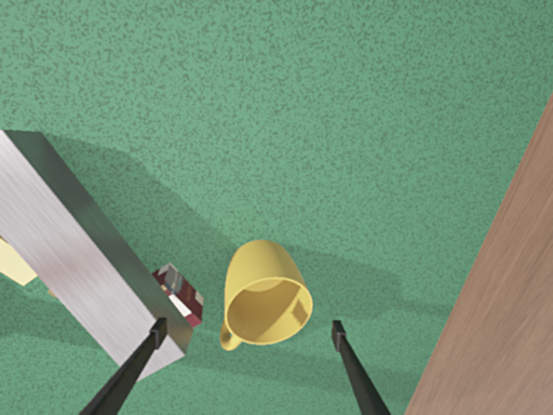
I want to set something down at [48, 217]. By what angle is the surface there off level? Approx. 13 degrees
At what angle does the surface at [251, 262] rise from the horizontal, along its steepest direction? Approx. 87 degrees
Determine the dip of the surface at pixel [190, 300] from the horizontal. Approx. 90 degrees
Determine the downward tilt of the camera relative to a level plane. Approx. 63 degrees
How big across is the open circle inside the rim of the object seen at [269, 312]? Approx. 3 inches
